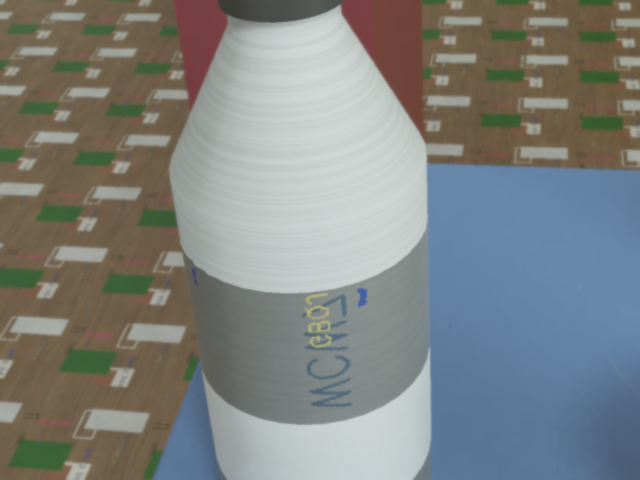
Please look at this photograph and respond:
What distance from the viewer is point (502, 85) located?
2.260 metres

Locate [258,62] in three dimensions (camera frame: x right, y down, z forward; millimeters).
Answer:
(-14, -39, 252)

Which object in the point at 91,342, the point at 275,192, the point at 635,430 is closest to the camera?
the point at 275,192

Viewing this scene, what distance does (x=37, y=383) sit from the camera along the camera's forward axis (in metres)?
1.620

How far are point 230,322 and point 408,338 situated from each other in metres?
0.046

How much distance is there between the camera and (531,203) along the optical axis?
0.486 metres

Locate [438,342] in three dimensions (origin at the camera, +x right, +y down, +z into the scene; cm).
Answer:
(4.3, 3.7, 41.5)

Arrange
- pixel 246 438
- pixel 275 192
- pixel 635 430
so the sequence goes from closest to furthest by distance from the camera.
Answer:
pixel 275 192 → pixel 246 438 → pixel 635 430

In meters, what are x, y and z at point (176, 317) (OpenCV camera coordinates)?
(-0.217, 0.117, 1.722)

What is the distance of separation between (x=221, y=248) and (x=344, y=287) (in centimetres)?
3.0

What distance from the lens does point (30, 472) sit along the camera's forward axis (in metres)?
1.477

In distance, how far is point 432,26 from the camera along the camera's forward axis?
8.224 ft

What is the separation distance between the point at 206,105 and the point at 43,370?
1.445m

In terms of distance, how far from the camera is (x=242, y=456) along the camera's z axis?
0.308m

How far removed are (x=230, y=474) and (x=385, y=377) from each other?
0.060 meters

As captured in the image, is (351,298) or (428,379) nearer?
(351,298)

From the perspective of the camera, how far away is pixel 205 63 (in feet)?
4.658

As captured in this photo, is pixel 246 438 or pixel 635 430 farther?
pixel 635 430

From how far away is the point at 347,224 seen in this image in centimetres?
25.8

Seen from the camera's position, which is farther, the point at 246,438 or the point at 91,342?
the point at 91,342

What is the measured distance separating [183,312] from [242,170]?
1492 millimetres

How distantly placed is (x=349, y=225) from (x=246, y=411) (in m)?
0.066

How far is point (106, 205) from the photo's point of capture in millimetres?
1995
